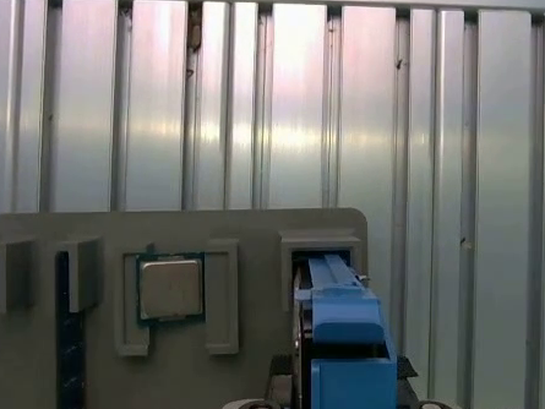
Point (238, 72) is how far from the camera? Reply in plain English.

From where the picture was taken, point (238, 72) is about 28 cm away.

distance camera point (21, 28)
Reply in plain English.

Point (21, 28) has a depth from the camera of 28 cm.

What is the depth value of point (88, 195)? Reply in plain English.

Seen from the camera, point (88, 195) lies at a depth of 28 cm.

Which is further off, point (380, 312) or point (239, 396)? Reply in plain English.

Of the two, point (380, 312) and point (239, 396), the farther is point (239, 396).

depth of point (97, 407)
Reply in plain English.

In camera coordinates, point (97, 407) has a depth of 27 cm.

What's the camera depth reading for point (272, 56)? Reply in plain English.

The camera sees point (272, 56) at a depth of 28 cm.

